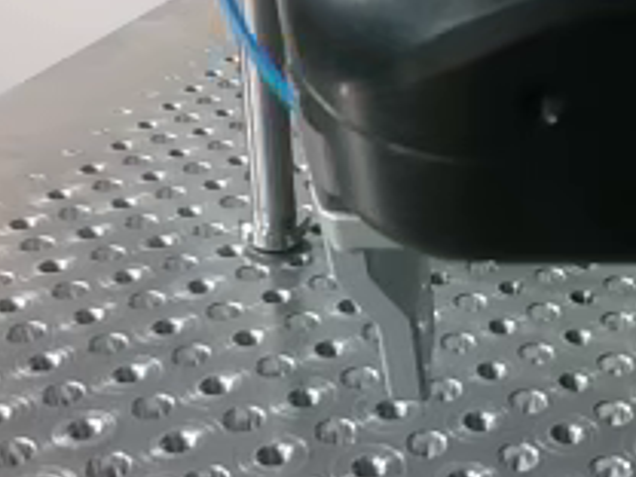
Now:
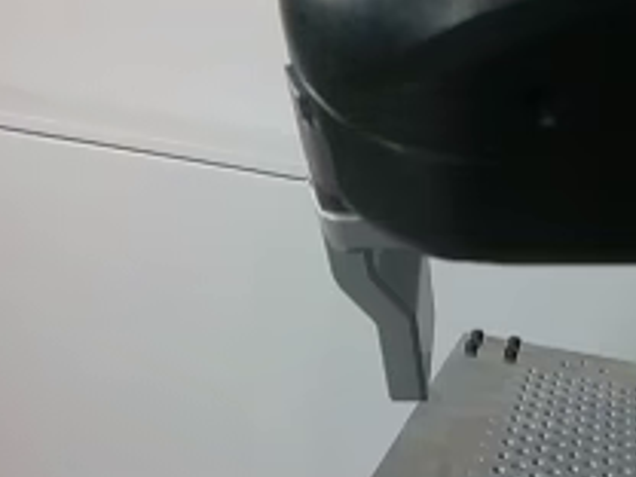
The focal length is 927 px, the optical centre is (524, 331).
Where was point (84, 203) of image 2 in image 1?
out of view
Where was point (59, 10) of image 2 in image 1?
out of view
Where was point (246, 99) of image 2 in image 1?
out of view
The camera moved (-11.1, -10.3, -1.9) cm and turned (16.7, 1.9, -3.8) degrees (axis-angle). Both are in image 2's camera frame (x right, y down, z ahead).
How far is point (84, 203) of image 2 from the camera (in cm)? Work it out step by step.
Match in image 1: out of view, so can't triangulate
Depth by eye: about 123.7 cm
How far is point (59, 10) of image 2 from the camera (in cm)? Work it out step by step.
Match in image 1: out of view, so can't triangulate
Depth by eye: about 140.5 cm
